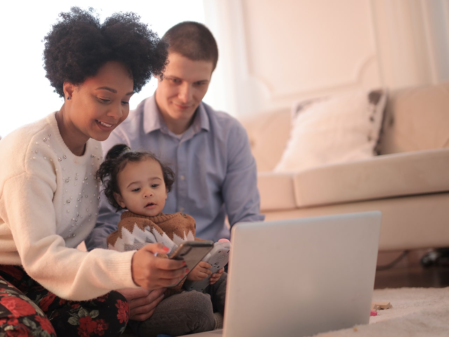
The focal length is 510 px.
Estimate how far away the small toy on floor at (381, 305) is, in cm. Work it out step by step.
Opposite edges: (371, 305), (392, 306)
Real size across the view ≈ 5.4 cm
Size in pixels = √((392 - 371)² + (306 - 305)²) = 21 px
Distance = focal length × real size / size in pixels = 510 × 5.4 / 21 = 131.1 cm
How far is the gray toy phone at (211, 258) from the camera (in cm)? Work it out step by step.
Opposite edges: (228, 241), (190, 291)
Real size across the view ≈ 14.6 cm
Size in pixels = √((228 - 190)² + (291 - 241)²) = 63 px
Distance = focal length × real size / size in pixels = 510 × 14.6 / 63 = 118.2 cm
